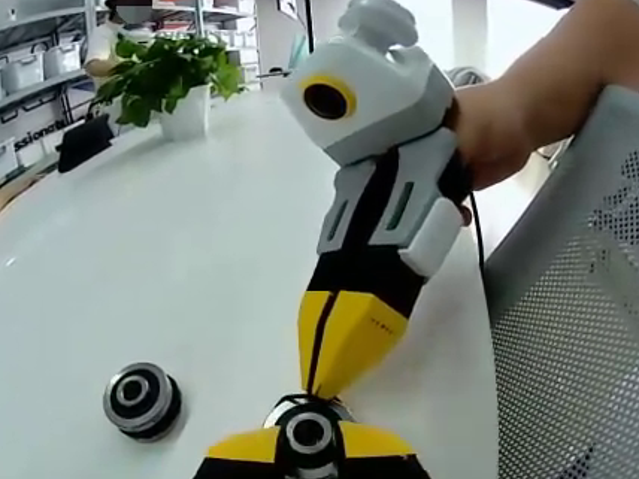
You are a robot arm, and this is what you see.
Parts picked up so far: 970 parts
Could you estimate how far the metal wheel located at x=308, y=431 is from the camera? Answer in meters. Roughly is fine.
0.12 m
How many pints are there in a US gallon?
There are 8 pints in a US gallon.
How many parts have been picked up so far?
So far, 970 parts have been picked up.
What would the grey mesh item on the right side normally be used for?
It looks like a chair, which is used for sitting on.
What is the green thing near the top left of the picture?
It's a leafy plant in a white pot.
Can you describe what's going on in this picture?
A hand holds a white and grey gripper with yellow jaws over a white table, while another pair of yellow-tipped jaws at the bottom grips a round metal part. A similar round part sits on the table to the left. A leafy plant, shelves and a mesh chair are visible around the table.
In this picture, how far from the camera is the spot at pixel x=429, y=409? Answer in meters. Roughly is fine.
0.14 m
